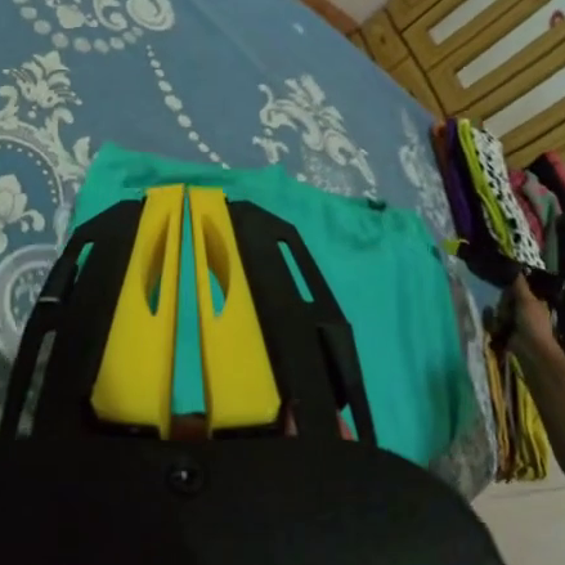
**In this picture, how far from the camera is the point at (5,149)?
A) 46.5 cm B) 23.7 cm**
B

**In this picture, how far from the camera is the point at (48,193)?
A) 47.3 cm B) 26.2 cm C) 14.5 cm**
B

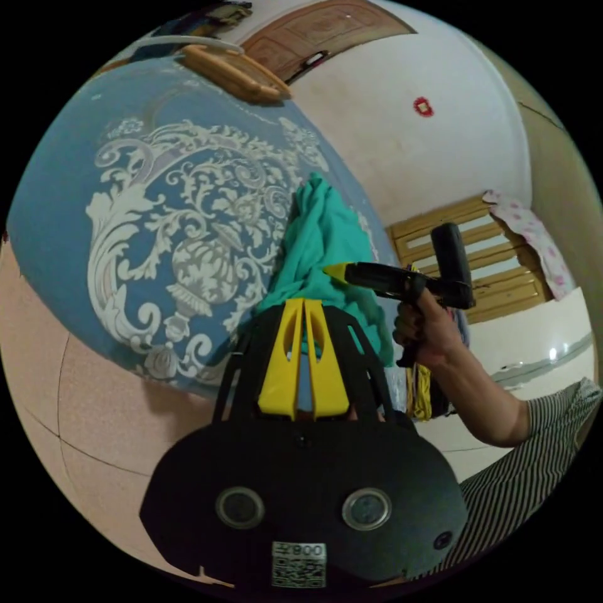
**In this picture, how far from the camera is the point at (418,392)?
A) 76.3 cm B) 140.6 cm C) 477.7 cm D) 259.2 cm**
A

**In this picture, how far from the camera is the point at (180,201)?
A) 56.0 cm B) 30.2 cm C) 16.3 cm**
C

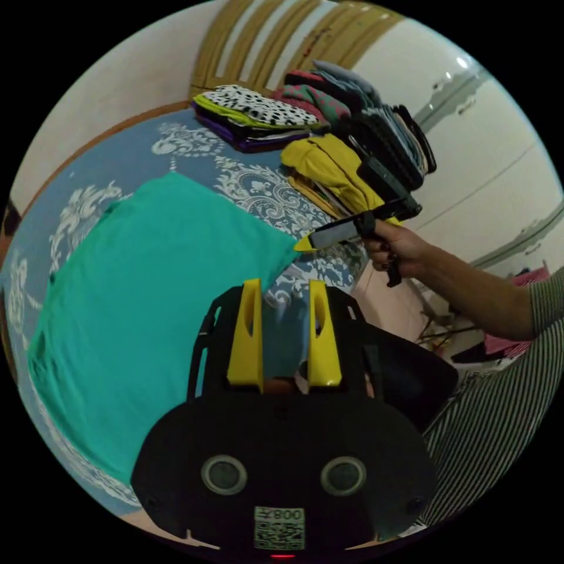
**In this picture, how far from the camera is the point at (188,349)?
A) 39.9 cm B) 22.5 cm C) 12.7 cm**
B

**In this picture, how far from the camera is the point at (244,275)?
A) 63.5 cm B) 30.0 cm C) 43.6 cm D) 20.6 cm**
B

